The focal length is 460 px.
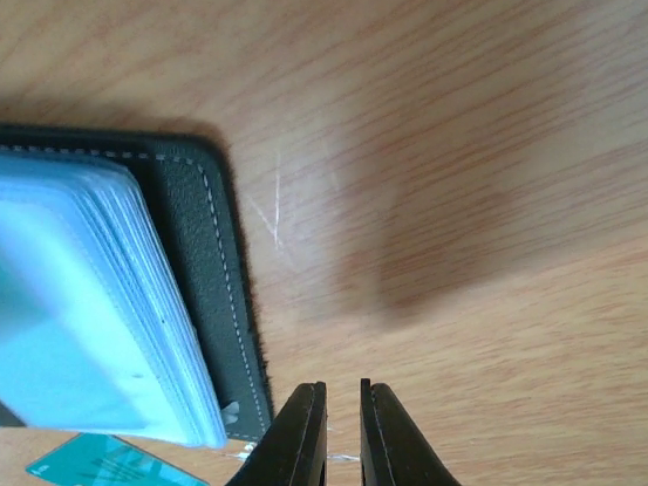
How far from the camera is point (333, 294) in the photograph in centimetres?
9.9

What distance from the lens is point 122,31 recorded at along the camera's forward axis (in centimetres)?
6.9

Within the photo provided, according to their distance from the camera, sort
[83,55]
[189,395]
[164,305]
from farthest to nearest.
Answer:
[189,395] → [164,305] → [83,55]

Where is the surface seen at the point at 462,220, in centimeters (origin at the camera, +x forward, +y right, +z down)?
(8.0, 2.4, -0.4)

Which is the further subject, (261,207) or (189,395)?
(189,395)

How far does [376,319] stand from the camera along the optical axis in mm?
102

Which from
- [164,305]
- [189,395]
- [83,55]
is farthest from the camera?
[189,395]

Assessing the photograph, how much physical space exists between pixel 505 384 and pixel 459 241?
4.7 centimetres

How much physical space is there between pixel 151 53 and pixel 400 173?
0.141ft

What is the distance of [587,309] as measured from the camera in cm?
8.8

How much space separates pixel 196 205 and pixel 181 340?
3.4cm

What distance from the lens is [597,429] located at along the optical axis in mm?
114

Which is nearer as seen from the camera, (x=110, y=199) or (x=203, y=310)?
(x=110, y=199)

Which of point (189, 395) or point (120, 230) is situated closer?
point (120, 230)

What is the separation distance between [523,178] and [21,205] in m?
0.08

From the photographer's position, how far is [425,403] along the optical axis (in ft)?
0.40

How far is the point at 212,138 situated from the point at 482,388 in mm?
85

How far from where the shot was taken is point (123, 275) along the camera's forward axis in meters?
0.09

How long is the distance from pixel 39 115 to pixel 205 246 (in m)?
0.04

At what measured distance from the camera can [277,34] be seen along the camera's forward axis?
65 millimetres

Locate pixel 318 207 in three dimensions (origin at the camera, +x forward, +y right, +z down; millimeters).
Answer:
(84, -1, -6)

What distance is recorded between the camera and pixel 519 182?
73mm

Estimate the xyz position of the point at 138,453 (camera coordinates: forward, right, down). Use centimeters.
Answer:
(17.9, -7.2, 8.2)
